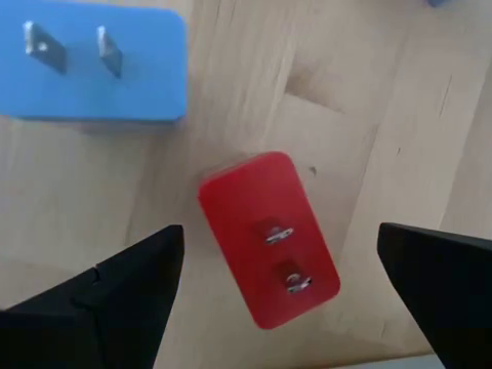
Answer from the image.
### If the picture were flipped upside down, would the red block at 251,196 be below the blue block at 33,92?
No

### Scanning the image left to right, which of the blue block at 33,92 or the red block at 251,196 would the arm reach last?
The red block

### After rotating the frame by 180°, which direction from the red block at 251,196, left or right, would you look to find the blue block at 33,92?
Right

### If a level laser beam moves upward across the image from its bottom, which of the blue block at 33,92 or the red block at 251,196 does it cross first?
The red block

